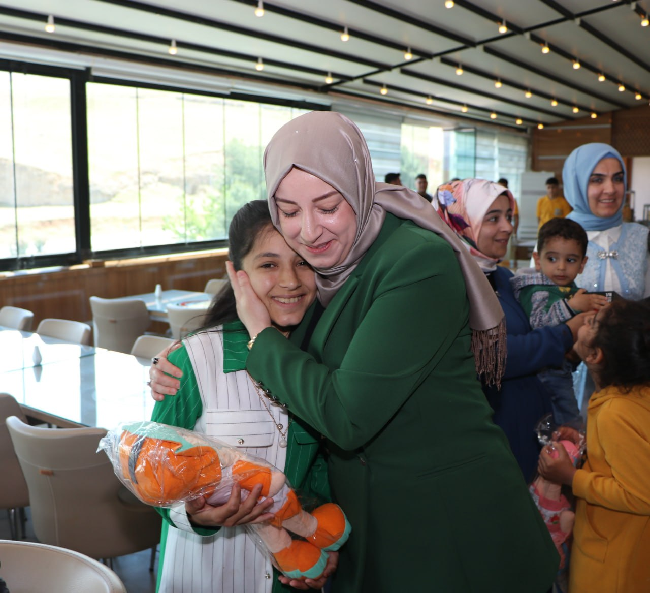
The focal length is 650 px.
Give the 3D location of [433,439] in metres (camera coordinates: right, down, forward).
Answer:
(0.22, 0.29, 1.31)

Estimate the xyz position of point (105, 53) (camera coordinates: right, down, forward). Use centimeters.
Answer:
(-252, -280, 752)

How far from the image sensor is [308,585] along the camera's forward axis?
1.41 m

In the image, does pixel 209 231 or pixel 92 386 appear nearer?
pixel 92 386

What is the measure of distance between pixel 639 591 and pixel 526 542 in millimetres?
798

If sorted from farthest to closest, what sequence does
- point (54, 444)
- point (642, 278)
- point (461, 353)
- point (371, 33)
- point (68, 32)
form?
point (371, 33) → point (68, 32) → point (642, 278) → point (54, 444) → point (461, 353)

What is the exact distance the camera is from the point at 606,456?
1.94m

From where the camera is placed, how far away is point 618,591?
1.91 meters

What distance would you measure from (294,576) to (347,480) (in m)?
0.22

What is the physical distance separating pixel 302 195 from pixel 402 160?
13164 millimetres

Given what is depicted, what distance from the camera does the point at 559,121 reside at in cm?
1833

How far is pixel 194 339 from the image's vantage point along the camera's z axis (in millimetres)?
1554

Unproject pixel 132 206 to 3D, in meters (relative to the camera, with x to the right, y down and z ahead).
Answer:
(-2.49, -1.17, 8.48)

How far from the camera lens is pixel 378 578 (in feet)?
4.57

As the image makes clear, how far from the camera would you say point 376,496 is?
1.35 metres

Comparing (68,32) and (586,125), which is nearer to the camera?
(68,32)

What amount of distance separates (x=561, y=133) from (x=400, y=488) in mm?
19179

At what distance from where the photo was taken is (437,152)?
1565 centimetres

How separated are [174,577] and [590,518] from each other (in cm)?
128

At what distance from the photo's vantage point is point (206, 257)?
923 centimetres

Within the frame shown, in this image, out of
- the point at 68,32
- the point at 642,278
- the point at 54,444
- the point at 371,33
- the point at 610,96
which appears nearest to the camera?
the point at 54,444

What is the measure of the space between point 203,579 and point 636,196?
1896 cm
